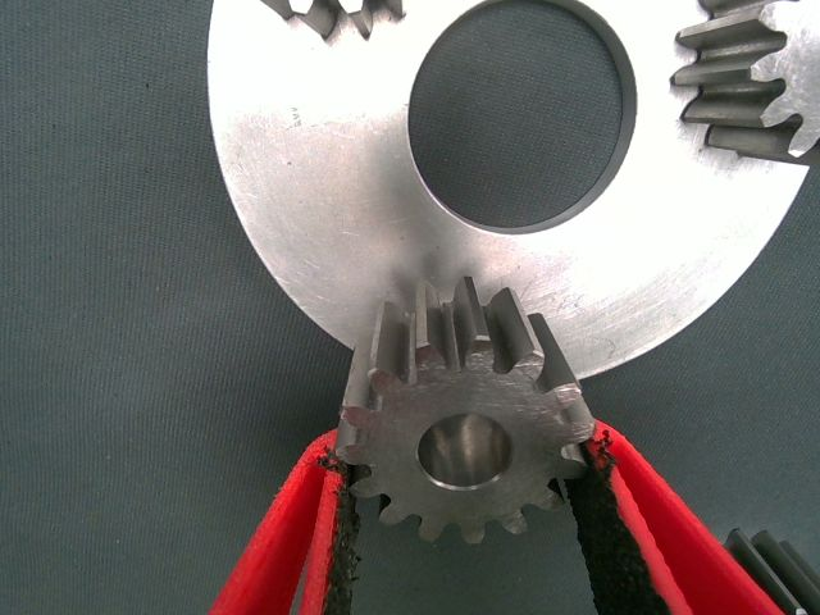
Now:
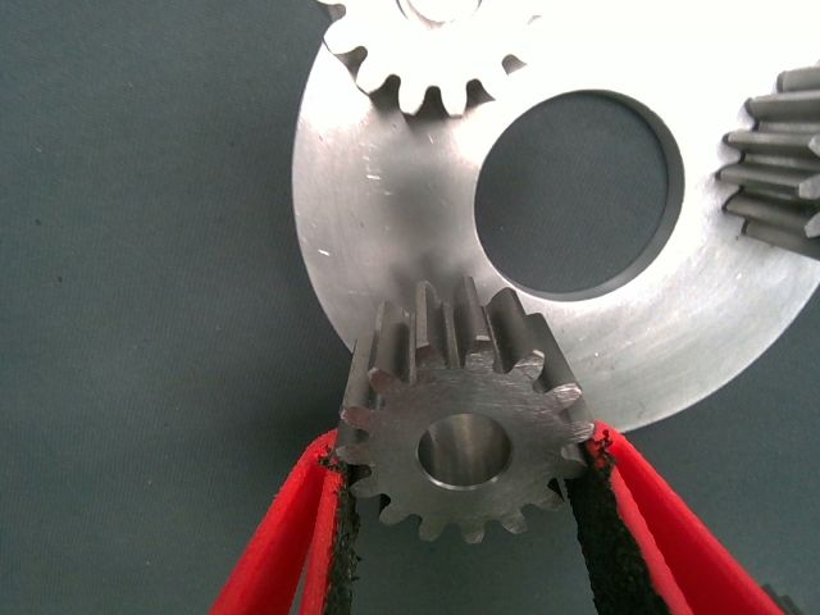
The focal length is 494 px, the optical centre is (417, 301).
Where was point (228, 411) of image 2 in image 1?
[180, 379]
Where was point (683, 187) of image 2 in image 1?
[636, 98]
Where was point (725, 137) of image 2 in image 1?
[678, 36]
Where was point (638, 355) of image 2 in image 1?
[604, 289]
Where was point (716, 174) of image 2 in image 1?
[672, 80]
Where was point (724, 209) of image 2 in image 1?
[683, 118]
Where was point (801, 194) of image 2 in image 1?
[755, 76]
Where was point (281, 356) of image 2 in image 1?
[227, 316]
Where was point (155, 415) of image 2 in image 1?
[105, 387]
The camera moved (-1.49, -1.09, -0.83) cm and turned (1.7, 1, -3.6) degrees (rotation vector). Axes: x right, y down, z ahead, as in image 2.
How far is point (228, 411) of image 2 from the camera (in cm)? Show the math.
Match in image 1: (180, 379)
Lens distortion: small
With the camera's turn undone = (180, 379) rotated by (-1.7, -1, 3.6) degrees = (163, 379)
Disparity in x = 163 - 228 = -65 px
Pixels from centre = 163 - 417 = -254 px
Depth = (focal length * move right - pixels from centre * move ahead) / disparity = (494 * (-1.49) - (-254) * (-0.83)) / (-65) = (-736.06 - 210.82) / (-65) = -946.88 / (-65) = 14.6 cm
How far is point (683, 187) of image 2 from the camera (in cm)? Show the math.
Match in image 1: (636, 98)
Lens distortion: small
With the camera's turn undone = (636, 98) rotated by (-1.7, -1, 3.6) degrees = (635, 130)
Disparity in y = 130 - 187 = -57 px
Pixels from centre = 130 - 301 = -171 px
Depth = (focal length * move down - pixels from centre * move ahead) / disparity = (494 * (-1.09) - (-171) * (-0.83)) / (-57) = (-538.46 - 141.93) / (-57) = -680.39 / (-57) = 11.9 cm
